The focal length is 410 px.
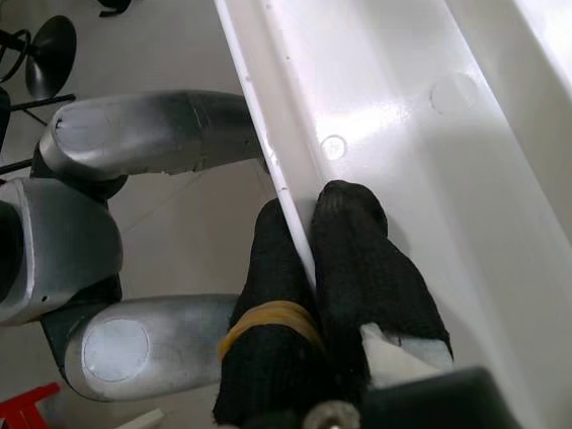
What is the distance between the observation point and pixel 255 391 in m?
0.067

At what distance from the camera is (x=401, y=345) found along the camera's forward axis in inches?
2.59

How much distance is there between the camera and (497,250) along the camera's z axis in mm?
119

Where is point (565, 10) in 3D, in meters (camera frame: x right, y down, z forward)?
(0.079, -0.058, 0.114)

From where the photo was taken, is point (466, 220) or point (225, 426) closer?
point (225, 426)

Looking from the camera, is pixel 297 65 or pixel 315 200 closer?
pixel 315 200

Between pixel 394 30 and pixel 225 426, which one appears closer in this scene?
pixel 225 426

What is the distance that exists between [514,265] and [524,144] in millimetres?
37

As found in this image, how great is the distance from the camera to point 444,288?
0.119 meters

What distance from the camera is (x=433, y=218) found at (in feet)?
0.409

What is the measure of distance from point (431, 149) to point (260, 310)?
0.288ft

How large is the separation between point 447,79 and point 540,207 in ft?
0.161

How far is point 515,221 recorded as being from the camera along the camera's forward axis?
0.120m

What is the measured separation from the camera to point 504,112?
127 millimetres

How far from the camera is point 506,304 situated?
116 mm

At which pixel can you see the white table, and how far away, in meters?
(445, 95), 0.132 meters

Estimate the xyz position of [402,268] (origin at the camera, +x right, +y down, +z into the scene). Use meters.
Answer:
(0.019, 0.009, 0.066)
